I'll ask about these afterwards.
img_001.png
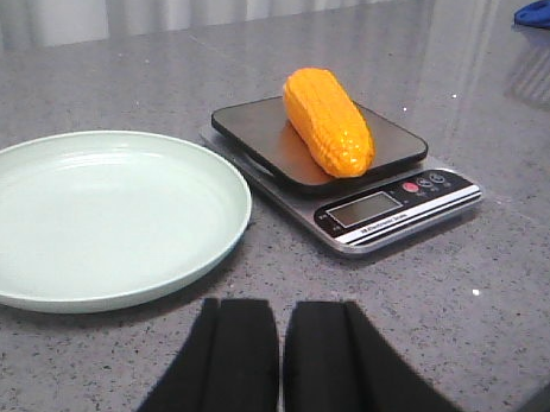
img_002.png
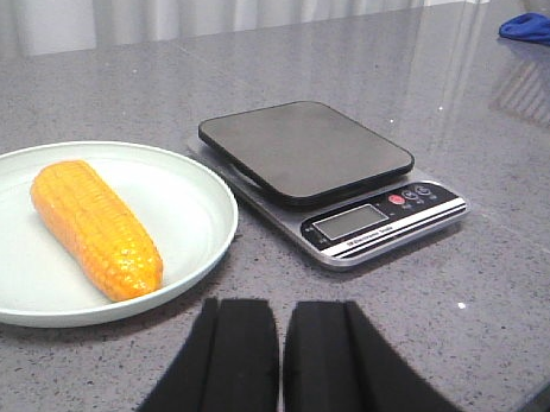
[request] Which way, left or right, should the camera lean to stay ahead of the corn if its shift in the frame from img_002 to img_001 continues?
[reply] Right
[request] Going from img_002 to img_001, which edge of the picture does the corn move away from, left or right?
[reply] Left
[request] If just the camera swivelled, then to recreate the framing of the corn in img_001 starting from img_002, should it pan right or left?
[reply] Left
